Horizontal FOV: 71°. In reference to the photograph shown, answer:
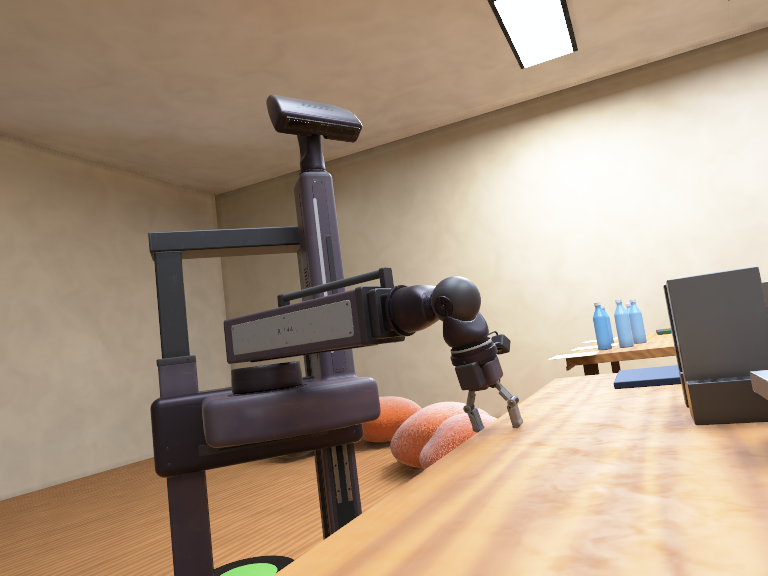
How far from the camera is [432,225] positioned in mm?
6396

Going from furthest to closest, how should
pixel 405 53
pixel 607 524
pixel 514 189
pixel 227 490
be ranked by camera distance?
pixel 514 189, pixel 405 53, pixel 227 490, pixel 607 524

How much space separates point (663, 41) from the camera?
5.08 m

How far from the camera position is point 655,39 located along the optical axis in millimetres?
5024

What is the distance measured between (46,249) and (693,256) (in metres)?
6.40

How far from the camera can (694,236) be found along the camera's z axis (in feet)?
17.14

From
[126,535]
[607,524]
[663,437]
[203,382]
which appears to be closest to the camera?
[607,524]

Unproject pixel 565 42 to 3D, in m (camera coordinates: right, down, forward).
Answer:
(1.587, -2.146, 4.740)

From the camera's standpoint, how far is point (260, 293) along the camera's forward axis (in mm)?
7434

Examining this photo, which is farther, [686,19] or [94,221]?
[94,221]

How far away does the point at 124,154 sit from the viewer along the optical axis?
19.898ft

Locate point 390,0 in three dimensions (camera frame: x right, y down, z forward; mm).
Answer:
(48, -2109, 3977)

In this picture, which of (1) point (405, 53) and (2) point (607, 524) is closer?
(2) point (607, 524)

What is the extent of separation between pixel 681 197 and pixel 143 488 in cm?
557.1

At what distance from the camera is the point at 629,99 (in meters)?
5.54

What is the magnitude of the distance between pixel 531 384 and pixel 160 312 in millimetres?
5131

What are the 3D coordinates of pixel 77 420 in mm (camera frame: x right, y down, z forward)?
(-3096, 1339, 5477)

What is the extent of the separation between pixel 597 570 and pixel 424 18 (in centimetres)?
455.7

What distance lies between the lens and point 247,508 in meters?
3.42

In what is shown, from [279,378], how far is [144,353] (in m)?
5.91

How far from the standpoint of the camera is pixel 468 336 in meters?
0.77

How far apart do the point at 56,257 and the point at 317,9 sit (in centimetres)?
370.6

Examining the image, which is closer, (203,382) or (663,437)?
(663,437)
